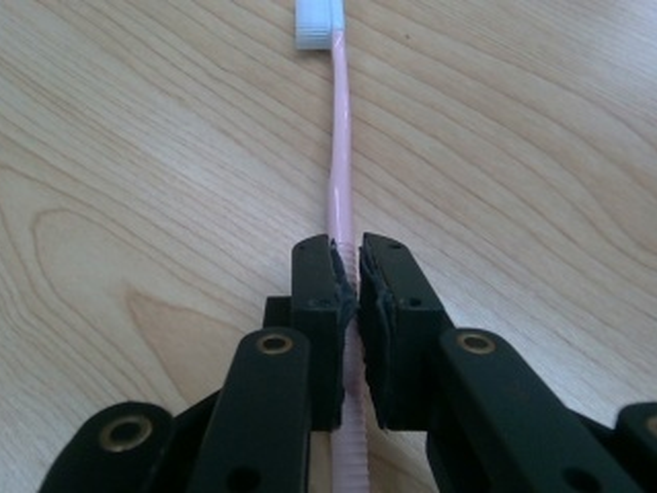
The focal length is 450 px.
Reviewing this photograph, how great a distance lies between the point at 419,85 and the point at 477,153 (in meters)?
0.031

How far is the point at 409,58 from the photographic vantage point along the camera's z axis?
6.03 inches

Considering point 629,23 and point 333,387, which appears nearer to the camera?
point 333,387

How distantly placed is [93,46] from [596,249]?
0.180 metres

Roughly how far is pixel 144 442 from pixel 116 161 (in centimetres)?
11.1

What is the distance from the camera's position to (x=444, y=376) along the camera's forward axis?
0.221ft

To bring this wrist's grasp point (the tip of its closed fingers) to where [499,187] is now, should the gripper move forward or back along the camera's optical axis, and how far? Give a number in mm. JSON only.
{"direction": "forward", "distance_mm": 20}

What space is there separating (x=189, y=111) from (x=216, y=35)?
1.37 inches

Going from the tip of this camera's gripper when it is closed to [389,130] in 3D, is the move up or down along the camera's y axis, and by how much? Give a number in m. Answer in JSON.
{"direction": "up", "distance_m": 0.043}

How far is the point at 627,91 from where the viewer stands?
0.475 ft

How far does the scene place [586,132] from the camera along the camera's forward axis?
139mm

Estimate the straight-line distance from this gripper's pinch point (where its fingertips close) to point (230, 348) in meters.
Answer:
0.035

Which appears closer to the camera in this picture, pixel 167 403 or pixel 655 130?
pixel 167 403

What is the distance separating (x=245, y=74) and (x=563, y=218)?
110 millimetres

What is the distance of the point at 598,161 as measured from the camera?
0.443 feet

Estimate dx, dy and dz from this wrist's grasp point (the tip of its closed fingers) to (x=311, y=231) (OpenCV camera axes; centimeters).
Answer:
(-0.8, -1.1, 1.4)

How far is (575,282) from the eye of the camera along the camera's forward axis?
0.120 m

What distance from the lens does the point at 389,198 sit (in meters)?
0.132

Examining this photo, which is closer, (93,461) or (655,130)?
(93,461)

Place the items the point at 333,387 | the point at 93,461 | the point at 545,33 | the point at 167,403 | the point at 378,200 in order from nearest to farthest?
1. the point at 93,461
2. the point at 333,387
3. the point at 167,403
4. the point at 378,200
5. the point at 545,33

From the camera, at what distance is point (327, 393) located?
76 mm

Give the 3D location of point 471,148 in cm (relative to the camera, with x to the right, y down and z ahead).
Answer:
(4.3, -3.0, 13.8)

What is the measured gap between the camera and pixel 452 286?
0.121 meters

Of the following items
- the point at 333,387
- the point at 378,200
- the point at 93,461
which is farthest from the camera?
the point at 378,200

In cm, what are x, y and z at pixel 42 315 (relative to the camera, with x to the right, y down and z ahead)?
(-8.0, 1.9, 12.0)

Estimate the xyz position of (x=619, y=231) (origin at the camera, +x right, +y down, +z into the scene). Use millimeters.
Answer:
(80, -4, 126)

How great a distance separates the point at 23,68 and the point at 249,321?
131 millimetres
